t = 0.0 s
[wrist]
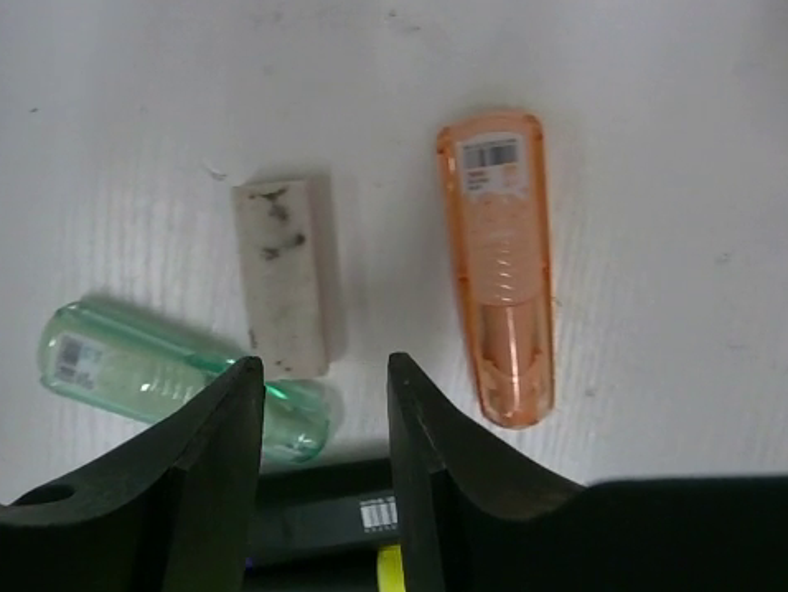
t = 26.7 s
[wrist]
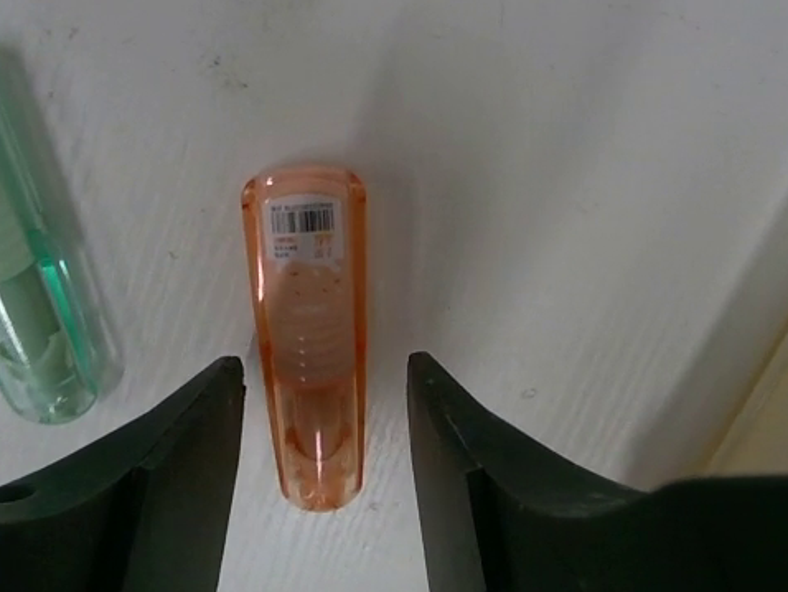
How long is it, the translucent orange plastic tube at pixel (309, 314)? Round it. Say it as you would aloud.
eight centimetres
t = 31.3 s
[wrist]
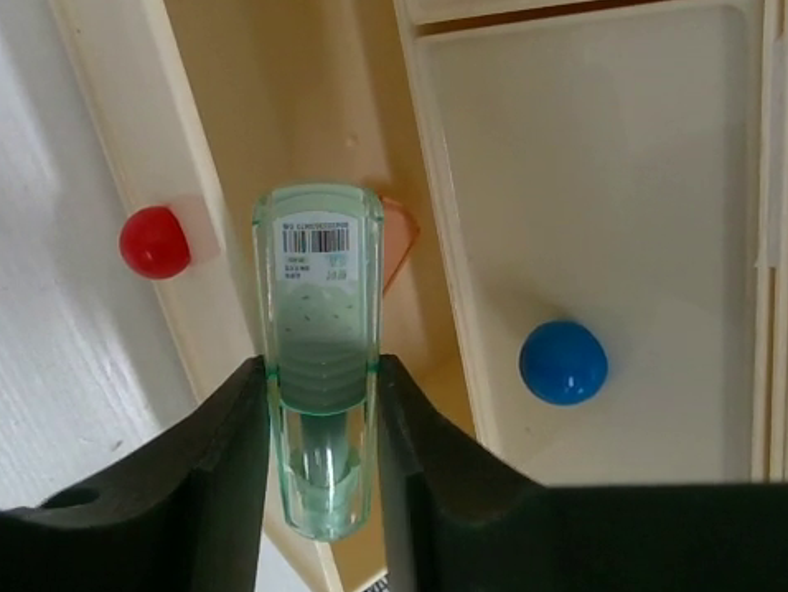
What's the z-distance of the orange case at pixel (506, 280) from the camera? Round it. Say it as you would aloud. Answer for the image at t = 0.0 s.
seventeen centimetres
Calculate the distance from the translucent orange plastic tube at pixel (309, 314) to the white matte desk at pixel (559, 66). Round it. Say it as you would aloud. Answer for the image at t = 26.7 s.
eight centimetres
